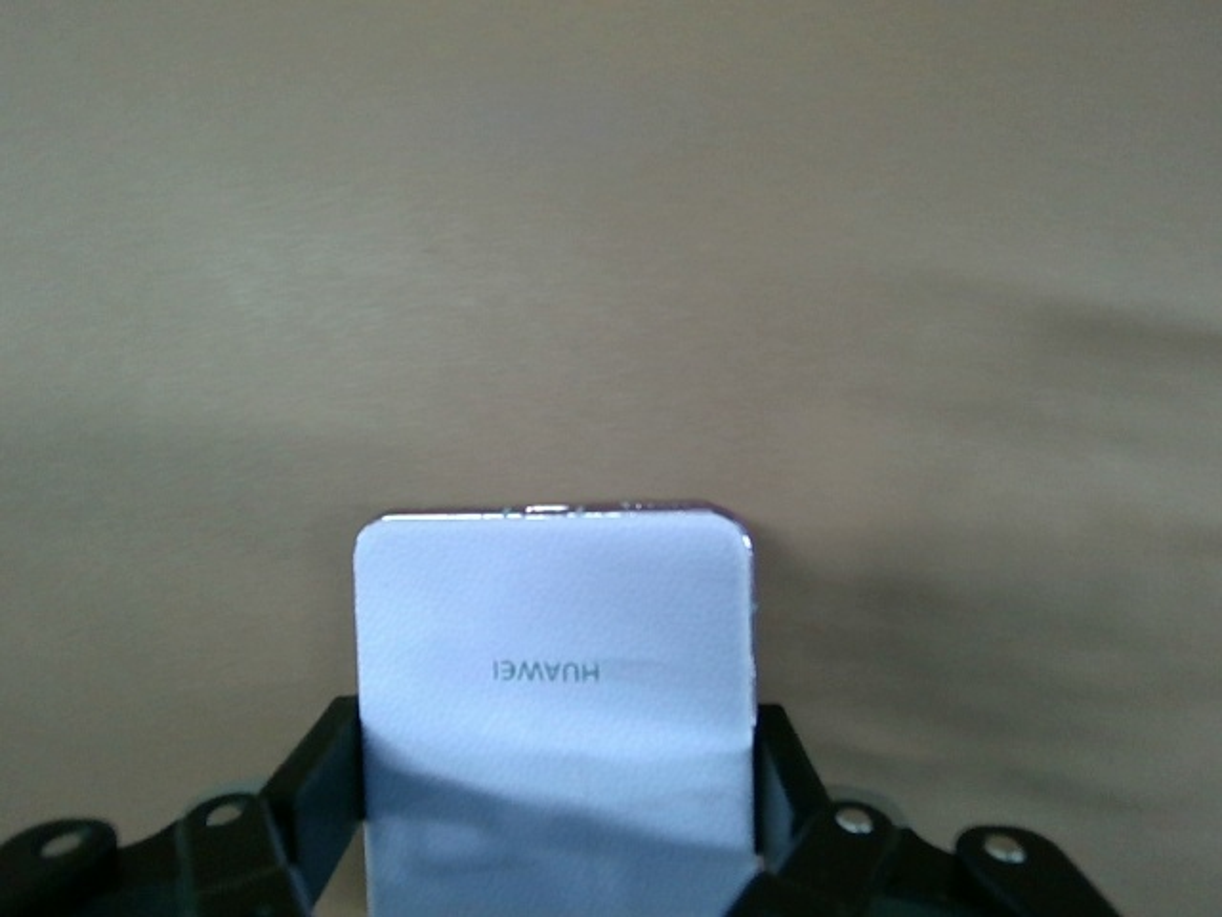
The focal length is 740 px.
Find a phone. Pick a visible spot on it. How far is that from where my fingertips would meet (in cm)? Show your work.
Where the fingertips would meet: at (567, 730), depth ≈ 16.4 cm
Phone: at (558, 660), depth ≈ 13.0 cm
Forward = object depth − fingertip depth = 13.0 − 16.4 = -3.4 cm
Right of the fingertips ≈ 0.1 cm
Down from the fingertips ≈ -2.5 cm
Distance = √(forward² + right² + down²) = √((-3.4)² + 0.1² + (-2.5)²) = 4.2 cm
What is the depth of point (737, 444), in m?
0.153
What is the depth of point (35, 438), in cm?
15.9
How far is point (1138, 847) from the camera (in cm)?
15.1
